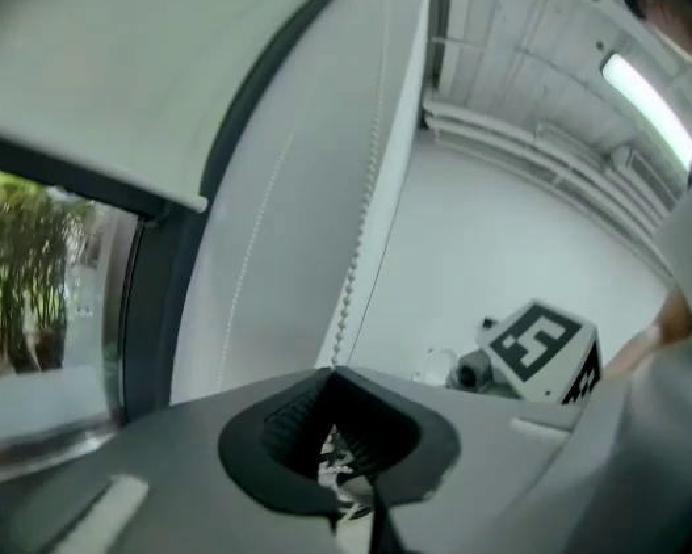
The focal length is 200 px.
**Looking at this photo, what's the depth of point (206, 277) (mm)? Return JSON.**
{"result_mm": 252}

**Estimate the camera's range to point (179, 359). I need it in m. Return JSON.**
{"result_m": 0.259}

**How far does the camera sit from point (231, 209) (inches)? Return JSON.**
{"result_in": 9.7}

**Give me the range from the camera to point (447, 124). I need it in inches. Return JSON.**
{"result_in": 55.5}

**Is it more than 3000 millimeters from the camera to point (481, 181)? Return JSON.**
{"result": false}

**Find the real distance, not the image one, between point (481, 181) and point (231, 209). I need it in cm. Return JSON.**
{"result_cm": 220.5}

